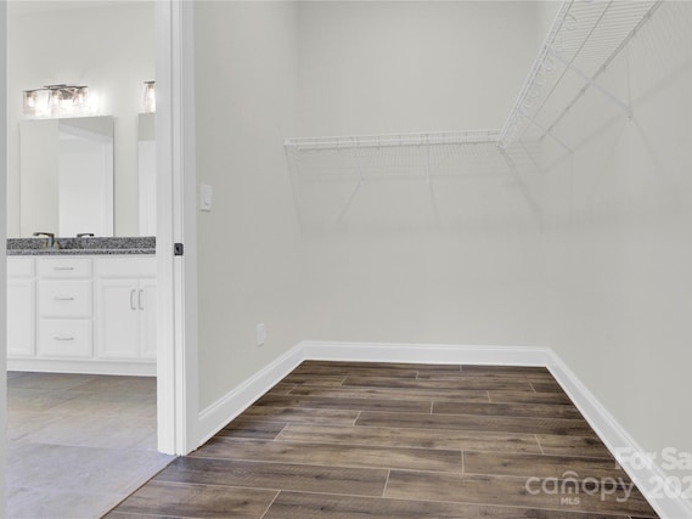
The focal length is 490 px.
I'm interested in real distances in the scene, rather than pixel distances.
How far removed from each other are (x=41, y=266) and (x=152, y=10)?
6.95 ft

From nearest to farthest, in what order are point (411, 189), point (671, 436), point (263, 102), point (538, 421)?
point (671, 436) < point (538, 421) < point (263, 102) < point (411, 189)

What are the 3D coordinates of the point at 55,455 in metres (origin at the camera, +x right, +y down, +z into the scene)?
(-1.19, 0.80, 2.02)

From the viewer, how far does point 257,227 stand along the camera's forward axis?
8.96ft

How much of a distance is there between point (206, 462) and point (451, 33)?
3083mm

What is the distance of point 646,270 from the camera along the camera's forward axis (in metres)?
1.63

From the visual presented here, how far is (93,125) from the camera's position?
3.92 meters

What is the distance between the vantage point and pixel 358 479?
174cm

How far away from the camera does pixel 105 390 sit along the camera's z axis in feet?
9.77

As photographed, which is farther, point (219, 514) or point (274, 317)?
point (274, 317)

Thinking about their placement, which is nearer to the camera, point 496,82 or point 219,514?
point 219,514

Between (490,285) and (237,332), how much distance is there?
1.79 m

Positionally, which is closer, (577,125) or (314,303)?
(577,125)

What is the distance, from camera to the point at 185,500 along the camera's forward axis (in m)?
1.62

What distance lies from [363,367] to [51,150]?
3.03 m

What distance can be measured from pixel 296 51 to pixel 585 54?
2.04m

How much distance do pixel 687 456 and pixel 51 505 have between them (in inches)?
76.1

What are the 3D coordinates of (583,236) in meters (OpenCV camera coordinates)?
(1.16, -0.11, 2.38)

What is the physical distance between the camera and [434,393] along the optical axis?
9.00 feet

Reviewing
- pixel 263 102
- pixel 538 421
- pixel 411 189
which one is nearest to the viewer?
pixel 538 421

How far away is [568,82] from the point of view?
8.33 ft

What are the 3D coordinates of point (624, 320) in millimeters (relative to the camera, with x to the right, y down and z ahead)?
(1044, 228, 1832)

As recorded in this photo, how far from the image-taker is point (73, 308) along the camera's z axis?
10.9ft
